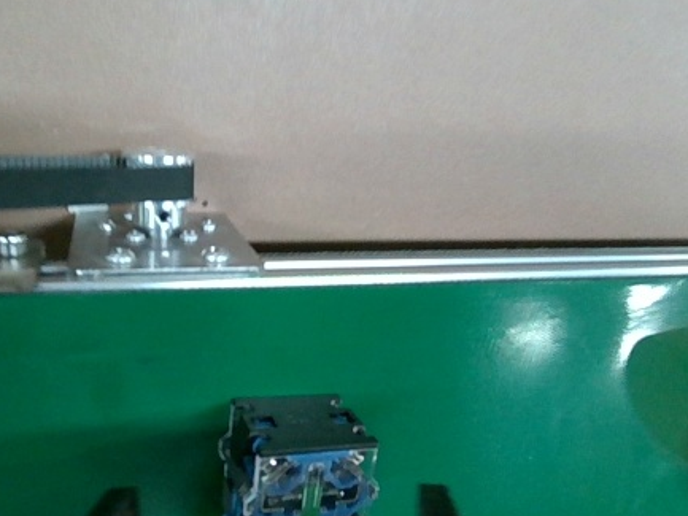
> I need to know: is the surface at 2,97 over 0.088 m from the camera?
yes
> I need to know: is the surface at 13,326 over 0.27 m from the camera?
no
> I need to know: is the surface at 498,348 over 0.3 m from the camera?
no
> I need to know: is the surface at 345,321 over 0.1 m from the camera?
yes
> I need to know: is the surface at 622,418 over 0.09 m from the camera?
yes
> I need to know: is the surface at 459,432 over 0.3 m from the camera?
no
